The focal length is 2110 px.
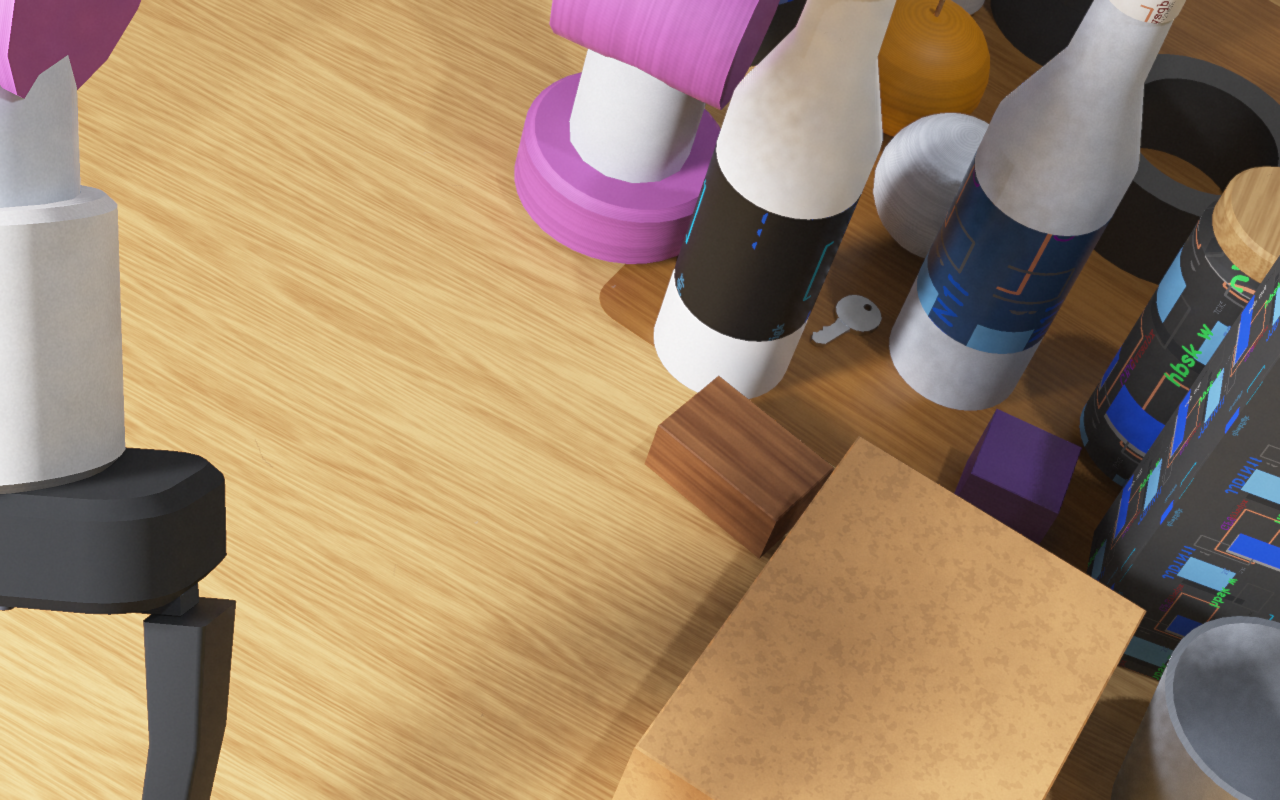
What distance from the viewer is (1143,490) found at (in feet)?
2.716

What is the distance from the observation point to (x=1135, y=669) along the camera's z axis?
2.784 feet

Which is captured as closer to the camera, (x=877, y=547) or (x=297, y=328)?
(x=877, y=547)

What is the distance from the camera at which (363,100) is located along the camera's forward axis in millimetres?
956

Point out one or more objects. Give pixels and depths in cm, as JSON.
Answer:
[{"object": "block", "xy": [737, 465], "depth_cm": 83.7}]

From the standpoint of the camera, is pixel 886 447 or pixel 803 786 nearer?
pixel 803 786

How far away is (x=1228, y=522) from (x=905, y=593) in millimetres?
124

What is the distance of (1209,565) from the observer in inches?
31.09

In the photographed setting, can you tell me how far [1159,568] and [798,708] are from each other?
0.173 meters

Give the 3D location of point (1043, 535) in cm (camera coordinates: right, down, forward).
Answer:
(16.4, 5.5, 85.5)

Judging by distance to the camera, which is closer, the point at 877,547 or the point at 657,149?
the point at 877,547

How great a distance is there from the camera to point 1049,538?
88.3 centimetres

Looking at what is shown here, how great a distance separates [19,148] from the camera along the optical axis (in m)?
0.508

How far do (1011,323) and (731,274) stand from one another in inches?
4.88

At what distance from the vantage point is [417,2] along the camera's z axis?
100.2 cm

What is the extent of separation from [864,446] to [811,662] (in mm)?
100

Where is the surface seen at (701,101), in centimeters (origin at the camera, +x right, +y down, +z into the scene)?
(2.6, -12.6, 88.7)

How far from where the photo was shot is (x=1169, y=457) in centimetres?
80.5
